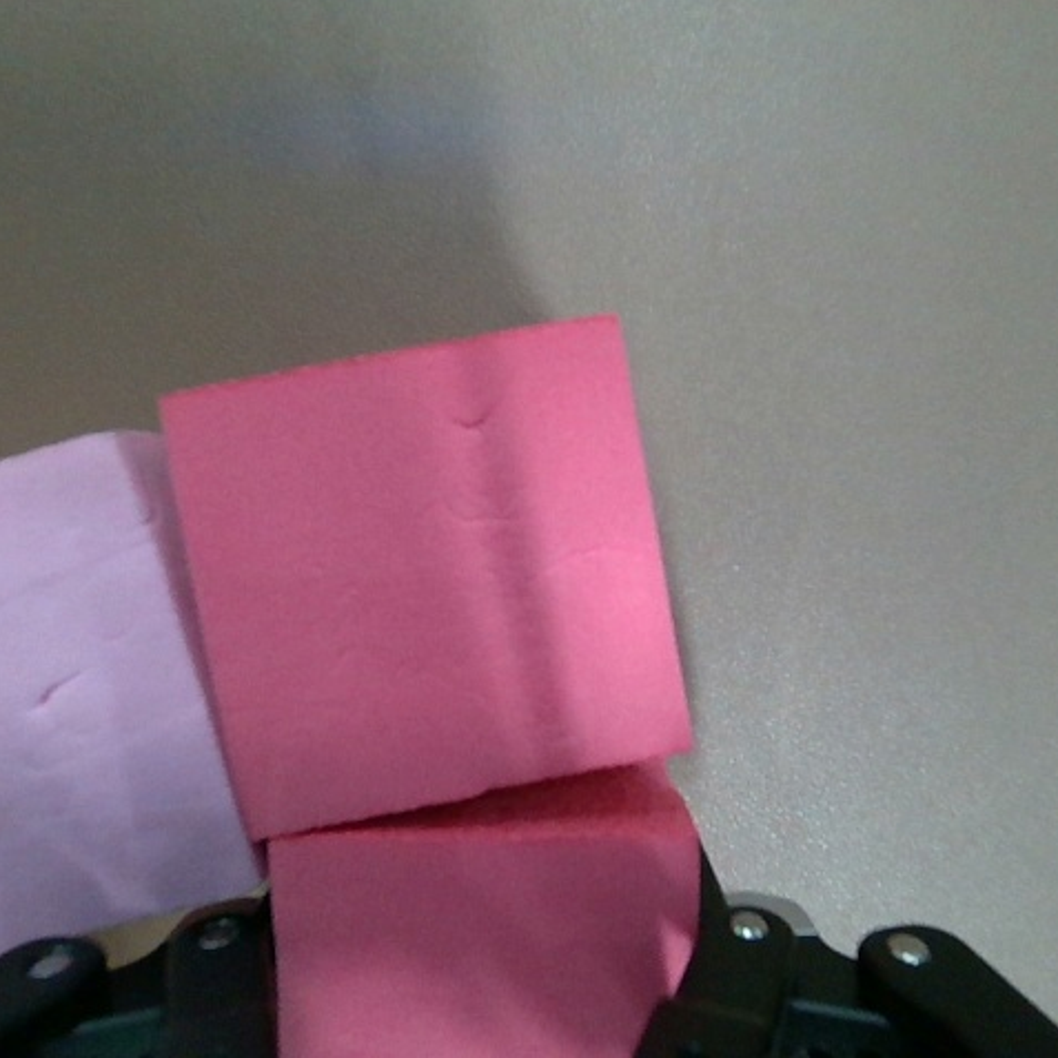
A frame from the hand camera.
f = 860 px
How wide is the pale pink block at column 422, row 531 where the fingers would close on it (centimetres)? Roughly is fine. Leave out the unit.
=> 6
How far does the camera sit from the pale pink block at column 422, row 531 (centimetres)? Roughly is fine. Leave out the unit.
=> 11
